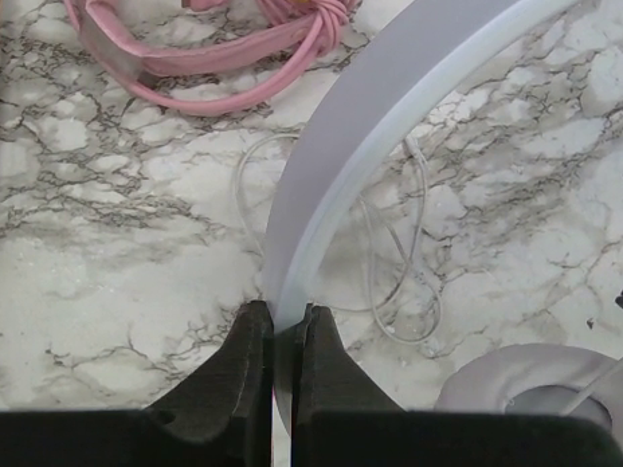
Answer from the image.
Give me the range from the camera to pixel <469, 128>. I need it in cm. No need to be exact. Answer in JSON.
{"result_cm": 40}

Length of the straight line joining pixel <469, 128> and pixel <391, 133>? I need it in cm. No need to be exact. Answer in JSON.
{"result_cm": 33}

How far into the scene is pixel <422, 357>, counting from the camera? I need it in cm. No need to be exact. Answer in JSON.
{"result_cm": 40}

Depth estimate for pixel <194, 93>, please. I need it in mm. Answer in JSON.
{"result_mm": 367}

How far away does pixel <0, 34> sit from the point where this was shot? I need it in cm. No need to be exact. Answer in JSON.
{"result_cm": 35}

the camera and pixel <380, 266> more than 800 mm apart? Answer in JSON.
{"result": false}

